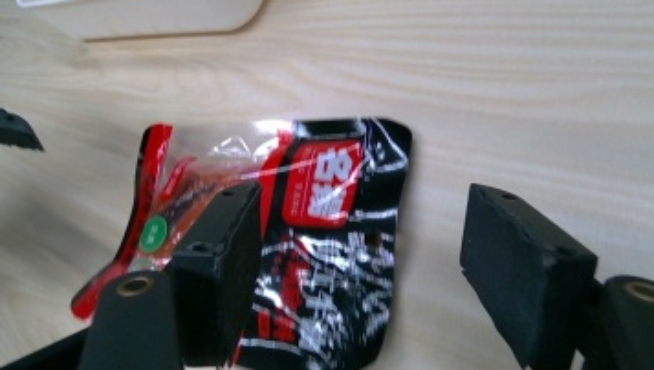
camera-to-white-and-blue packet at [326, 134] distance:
Can't see any white-and-blue packet
